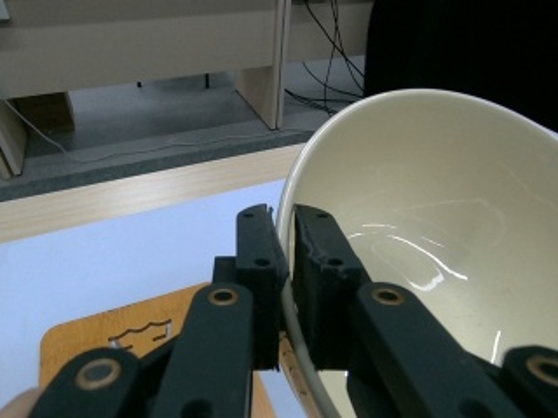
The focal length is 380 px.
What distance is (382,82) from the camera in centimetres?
165.5

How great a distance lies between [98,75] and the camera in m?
1.422

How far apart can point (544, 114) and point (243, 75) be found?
56.35 inches

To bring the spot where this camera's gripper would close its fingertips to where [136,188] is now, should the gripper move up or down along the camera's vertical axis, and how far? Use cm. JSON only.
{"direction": "up", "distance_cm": 3.2}

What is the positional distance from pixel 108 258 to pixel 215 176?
0.584 feet

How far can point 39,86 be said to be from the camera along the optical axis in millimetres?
1350

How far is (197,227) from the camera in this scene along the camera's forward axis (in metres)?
0.371

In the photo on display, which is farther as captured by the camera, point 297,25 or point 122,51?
point 297,25

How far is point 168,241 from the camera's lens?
0.355m

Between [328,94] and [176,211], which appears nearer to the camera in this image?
[176,211]

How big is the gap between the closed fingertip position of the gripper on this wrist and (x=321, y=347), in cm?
4.3

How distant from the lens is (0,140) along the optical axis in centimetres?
140.5

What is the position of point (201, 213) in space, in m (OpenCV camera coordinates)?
(-0.081, 0.005, 0.389)

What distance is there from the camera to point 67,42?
129.8 centimetres

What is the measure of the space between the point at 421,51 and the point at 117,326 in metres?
1.555

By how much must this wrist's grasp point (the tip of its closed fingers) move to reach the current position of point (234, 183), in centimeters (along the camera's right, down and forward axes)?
(-5.6, -3.9, 34.7)

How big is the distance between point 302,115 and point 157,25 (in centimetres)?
90.8

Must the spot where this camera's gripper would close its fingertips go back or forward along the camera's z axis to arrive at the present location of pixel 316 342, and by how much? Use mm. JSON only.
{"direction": "back", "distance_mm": 37}

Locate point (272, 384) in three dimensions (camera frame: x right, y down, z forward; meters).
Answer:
(-0.004, 0.119, 0.256)

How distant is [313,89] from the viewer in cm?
231.7

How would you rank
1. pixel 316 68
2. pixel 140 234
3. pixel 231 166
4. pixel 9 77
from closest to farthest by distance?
pixel 140 234 < pixel 231 166 < pixel 9 77 < pixel 316 68

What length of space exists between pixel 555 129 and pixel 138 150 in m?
1.586

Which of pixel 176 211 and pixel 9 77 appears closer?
pixel 176 211

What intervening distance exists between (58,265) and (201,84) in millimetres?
2194

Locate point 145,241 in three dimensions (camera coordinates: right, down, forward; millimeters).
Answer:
(-128, 31, 353)

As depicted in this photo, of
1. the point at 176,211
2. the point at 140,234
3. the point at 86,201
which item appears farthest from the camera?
the point at 86,201

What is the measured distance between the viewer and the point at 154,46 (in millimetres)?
1439
